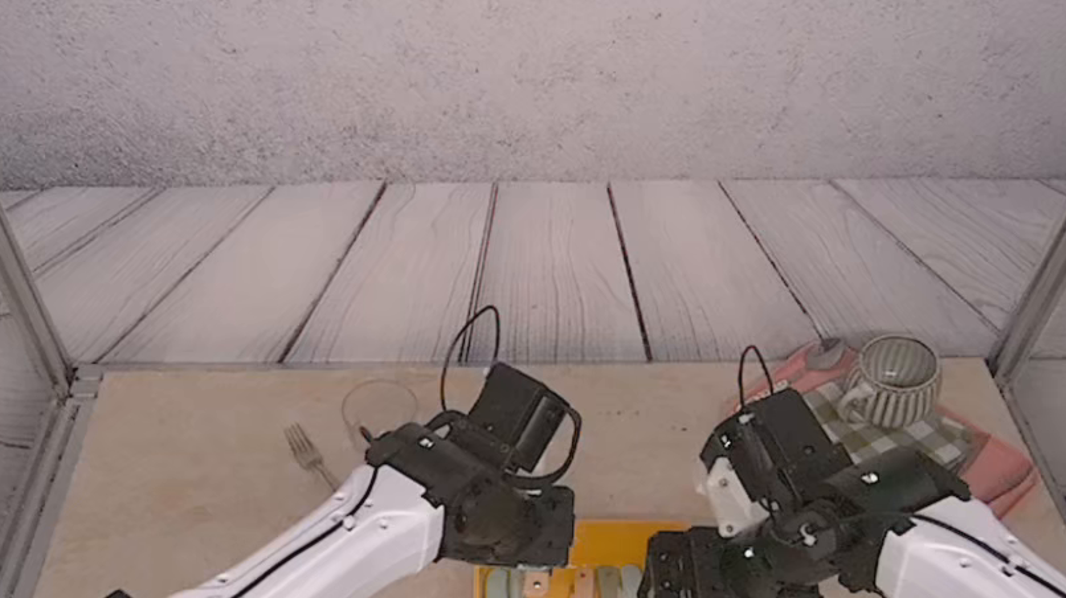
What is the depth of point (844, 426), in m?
1.139
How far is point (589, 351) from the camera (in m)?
1.264
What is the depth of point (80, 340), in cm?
124.7
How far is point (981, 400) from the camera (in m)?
1.216
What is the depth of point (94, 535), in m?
1.087
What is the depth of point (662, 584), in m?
0.754
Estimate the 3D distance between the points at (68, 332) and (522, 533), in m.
0.746
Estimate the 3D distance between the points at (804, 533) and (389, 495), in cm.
25.5
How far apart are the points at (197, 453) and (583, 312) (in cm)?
48.7
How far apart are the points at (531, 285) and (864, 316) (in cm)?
41.6
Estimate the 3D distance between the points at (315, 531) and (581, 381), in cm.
70.9
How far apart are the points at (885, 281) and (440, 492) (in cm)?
79.6
